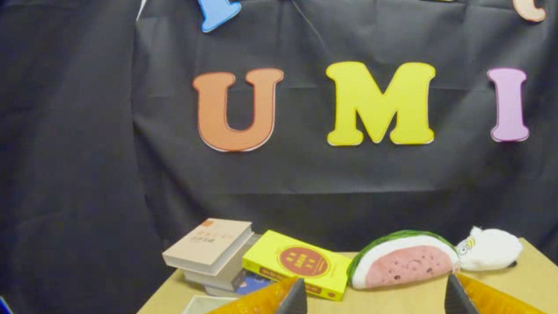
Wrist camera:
Q1. How much more remote from the camera is the surface at (397, 189) than the yellow box at (297, 265)?
(A) 9 in (B) 14 in (C) 23 in
A1. (A)

Q2. hey which is further back, the small white plush at (489, 248) or the surface at (380, 52)
(A) the surface at (380, 52) (B) the small white plush at (489, 248)
A2. (A)

Q3. How far away from the viewer does the watermelon-slice plush at (405, 259) sit?
(A) 11 in (B) 23 in (C) 99 in (D) 48 in
A3. (B)

Q4. distance camera the surface at (513, 233)
(A) 64 in (B) 15 in (C) 133 in (D) 31 in
A4. (D)

Q5. Find the distance between the surface at (552, 40) and the camera.
(A) 24 in (B) 59 in (C) 93 in (D) 38 in
A5. (A)

Q6. Estimate the distance from the camera to the surface at (532, 131).
(A) 28 in (B) 125 in (C) 13 in (D) 59 in
A6. (A)

Q7. Depth of the surface at (172, 307) from the viewer?
(A) 24 in (B) 34 in (C) 73 in (D) 50 in
A7. (A)

Q8. How much distance lies between the small white plush at (489, 248) and the yellow box at (297, 265), point to point?
(A) 20 in (B) 39 in
A8. (A)

